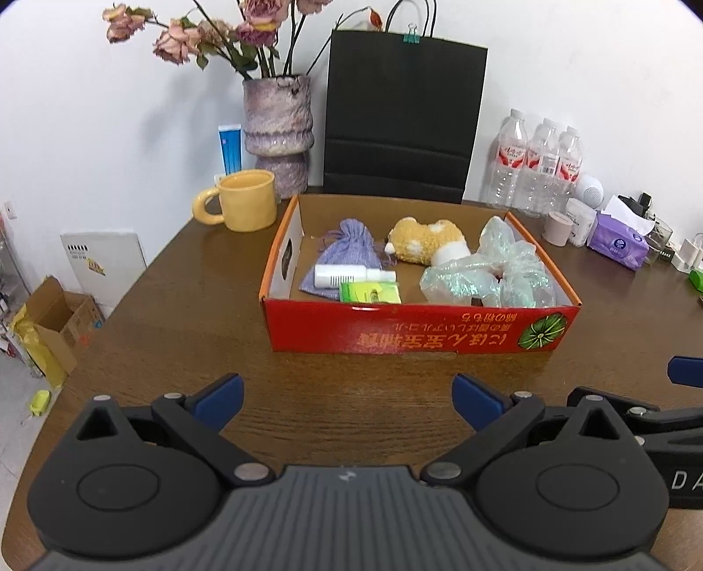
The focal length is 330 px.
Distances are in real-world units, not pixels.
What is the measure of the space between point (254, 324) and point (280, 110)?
371 mm

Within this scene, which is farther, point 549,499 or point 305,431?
point 305,431

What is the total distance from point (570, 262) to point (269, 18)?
63.2 centimetres

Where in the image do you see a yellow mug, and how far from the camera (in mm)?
(245, 199), 472 mm

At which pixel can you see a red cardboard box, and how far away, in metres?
(417, 336), 0.306 metres

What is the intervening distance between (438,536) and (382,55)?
56.3cm

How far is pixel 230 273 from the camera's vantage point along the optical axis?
0.422 meters

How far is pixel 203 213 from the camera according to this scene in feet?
1.595

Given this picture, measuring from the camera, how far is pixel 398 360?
321 millimetres

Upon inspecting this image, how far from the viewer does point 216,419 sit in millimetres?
110

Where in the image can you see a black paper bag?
[402, 118]

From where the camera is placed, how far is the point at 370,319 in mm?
288

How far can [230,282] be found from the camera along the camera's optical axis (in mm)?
407

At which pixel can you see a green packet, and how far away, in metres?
(371, 292), 0.358 metres

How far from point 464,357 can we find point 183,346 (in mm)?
299

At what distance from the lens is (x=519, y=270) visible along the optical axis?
33.0cm

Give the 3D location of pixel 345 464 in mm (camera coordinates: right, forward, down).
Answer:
(-3, 235, 134)

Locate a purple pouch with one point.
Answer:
(349, 248)

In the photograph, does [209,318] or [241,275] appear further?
[241,275]

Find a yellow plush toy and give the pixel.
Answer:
(423,239)

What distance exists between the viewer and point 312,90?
21.76 inches

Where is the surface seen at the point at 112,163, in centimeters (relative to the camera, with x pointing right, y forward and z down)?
(-64.9, 67.5, -36.2)

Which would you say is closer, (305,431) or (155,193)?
(305,431)
